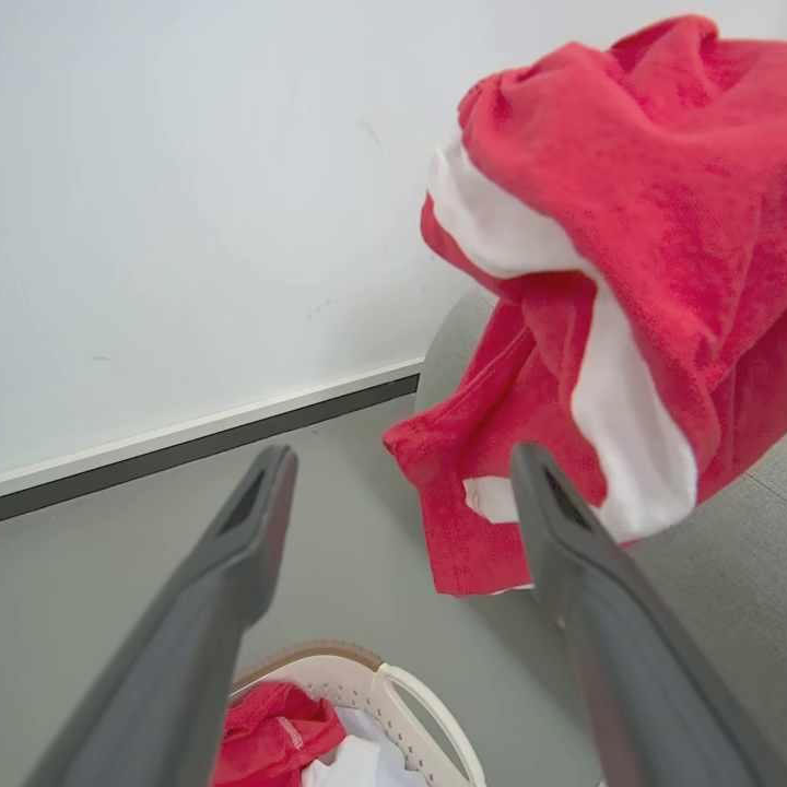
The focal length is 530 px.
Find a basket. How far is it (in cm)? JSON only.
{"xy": [343, 676], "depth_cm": 44.7}
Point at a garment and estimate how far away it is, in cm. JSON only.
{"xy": [669, 269], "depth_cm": 12.4}
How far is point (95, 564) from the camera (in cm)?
63.8
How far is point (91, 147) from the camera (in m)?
0.506
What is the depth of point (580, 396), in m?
0.134
